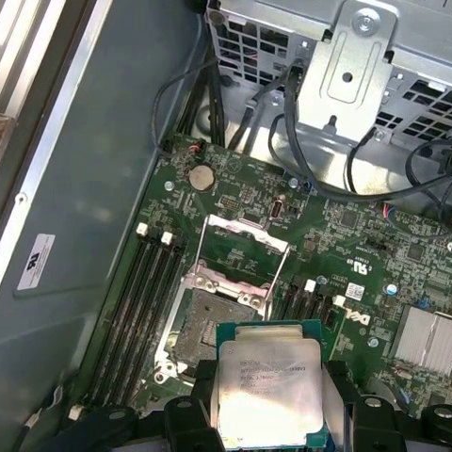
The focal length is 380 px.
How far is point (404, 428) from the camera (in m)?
0.097
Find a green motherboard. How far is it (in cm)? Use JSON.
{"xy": [353, 273], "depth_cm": 29.6}
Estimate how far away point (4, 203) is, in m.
0.153
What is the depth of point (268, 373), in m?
0.153
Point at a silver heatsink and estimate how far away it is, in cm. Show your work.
Pixel: (428, 338)
Endpoints: (419, 366), (436, 315)
Span in pixels = √((436 - 419)² + (366 - 315)²) = 54 px
Real span ≈ 4.1 cm
Depth = focal length · real span / span in pixels = 380 · 4.1 / 54 = 28.9 cm
